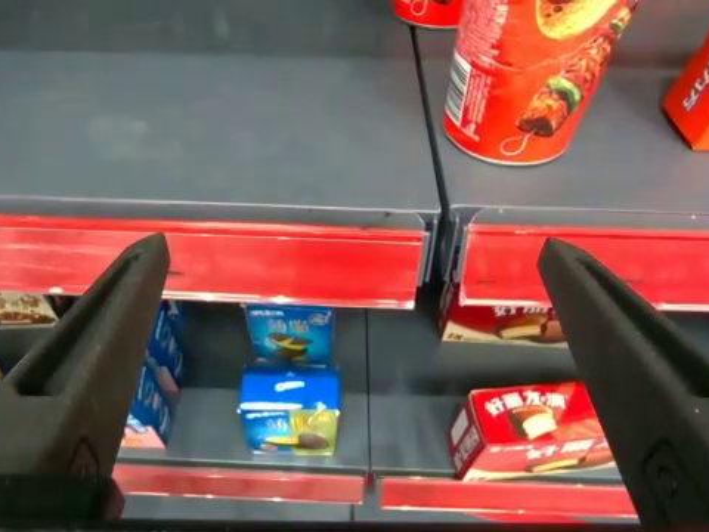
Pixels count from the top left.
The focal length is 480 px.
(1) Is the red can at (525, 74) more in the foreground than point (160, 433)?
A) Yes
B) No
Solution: A
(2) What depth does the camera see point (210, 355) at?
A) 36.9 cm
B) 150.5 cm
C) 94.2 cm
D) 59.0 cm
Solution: D
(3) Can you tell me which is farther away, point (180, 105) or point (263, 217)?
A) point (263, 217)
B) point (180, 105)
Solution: B
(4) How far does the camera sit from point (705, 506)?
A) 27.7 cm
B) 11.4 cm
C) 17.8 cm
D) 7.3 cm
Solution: D
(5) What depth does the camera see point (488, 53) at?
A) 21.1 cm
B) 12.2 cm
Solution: A
